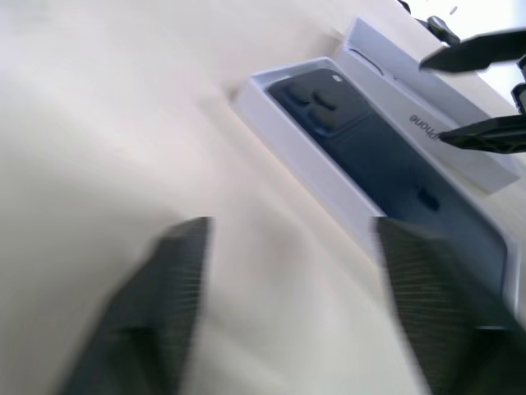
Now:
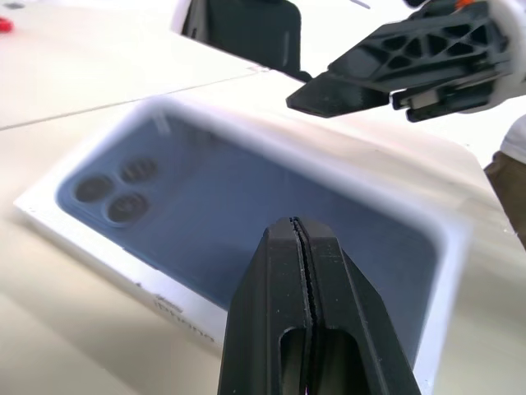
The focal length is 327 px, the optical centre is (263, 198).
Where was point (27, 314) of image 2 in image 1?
[181, 187]
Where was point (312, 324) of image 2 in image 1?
on the gripper
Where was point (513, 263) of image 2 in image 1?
out of view
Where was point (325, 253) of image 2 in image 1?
on the gripper
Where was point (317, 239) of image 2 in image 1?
on the gripper
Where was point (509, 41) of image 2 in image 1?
out of view
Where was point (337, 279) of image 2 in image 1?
on the gripper
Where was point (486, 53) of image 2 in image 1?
out of view
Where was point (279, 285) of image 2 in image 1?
on the gripper
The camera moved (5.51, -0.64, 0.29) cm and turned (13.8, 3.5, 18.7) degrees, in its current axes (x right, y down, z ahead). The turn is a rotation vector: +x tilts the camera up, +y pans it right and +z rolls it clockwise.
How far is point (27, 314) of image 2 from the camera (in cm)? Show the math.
In image 1: (181, 187)
Lens distortion: small
Without the rotation = (181, 187) rotated by (-13.8, -3.5, -18.7) degrees = (171, 298)
Parallax in x = 171 - 27 = 144 px
Pixels from centre = 171 - 263 = -92 px
Depth = (focal length * move right - pixels from centre * move ahead) / parallax = (327 * 5.51 - (-92) * 0.29) / 144 = (1801.77 - (-26.68)) / 144 = 1828.45 / 144 = 12.7 cm
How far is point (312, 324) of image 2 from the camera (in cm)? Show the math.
In image 1: it moves with the camera, so can't triangulate
Depth by eye ~ 5.8 cm
